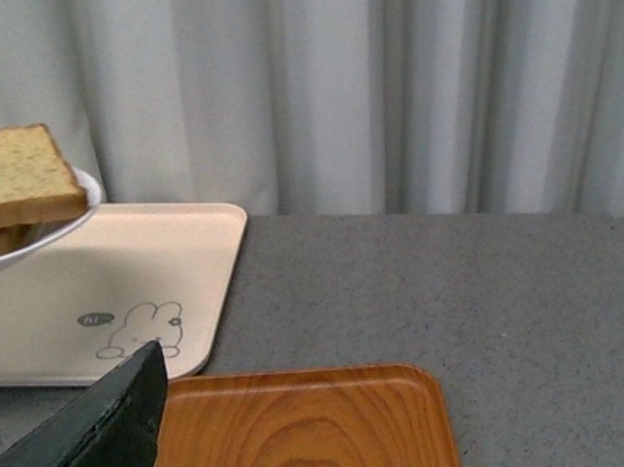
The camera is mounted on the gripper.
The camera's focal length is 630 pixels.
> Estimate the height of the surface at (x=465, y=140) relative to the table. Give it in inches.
About 3.3 inches.
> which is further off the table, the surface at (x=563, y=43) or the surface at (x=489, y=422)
The surface at (x=563, y=43).
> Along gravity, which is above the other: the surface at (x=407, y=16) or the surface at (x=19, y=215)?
The surface at (x=407, y=16).
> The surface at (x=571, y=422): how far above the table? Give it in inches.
About 0.0 inches.
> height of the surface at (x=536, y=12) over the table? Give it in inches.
About 8.6 inches.
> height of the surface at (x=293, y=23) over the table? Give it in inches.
About 8.3 inches.
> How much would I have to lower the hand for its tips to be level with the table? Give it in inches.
About 10.9 inches.
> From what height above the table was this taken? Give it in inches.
About 13.6 inches.
